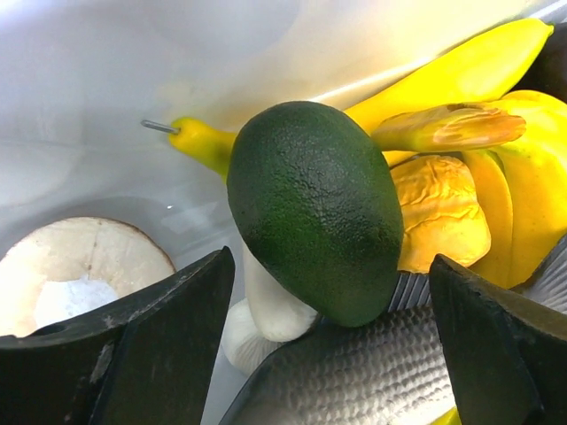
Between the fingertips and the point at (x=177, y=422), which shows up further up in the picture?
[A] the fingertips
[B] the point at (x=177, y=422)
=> [A] the fingertips
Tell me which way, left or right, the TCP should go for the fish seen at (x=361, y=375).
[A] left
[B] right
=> [B] right
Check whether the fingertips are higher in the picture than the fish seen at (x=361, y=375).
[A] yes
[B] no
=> [A] yes
